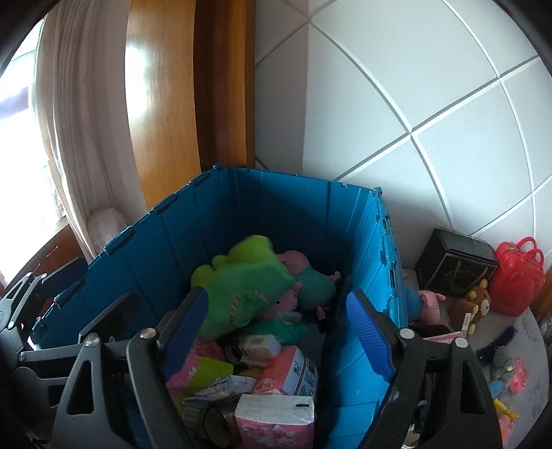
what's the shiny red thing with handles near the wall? a red handbag
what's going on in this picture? a robot gripper is reaching over an open blue fabric bin full of plush toys and boxes, with more items on a surface to the right.
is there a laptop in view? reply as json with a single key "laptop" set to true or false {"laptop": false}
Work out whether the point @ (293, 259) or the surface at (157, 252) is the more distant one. My answer is the point @ (293, 259).
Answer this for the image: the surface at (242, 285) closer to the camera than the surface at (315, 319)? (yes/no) yes
